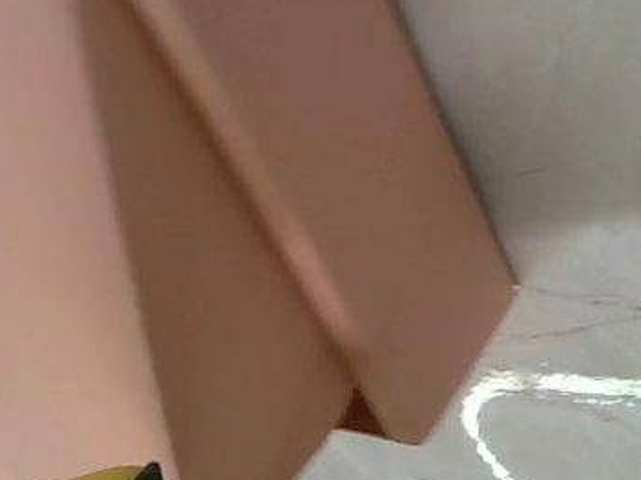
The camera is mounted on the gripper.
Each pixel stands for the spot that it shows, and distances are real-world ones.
Operator: Straight-line distance, the point at column 586, row 76 to the point at column 12, row 24?
Robot: Roughly 0.085 m
Operator: Straight-line distance, the point at column 429, row 303 to the point at column 289, row 394?
Robot: Roughly 0.030 m
Operator: Straight-line distance, the point at column 582, row 292 to the point at column 573, row 375?
Robot: Roughly 0.025 m
Operator: Tell me how far into the scene the point at column 582, row 292 sits, measured from the camera.
Robot: Roughly 0.135 m
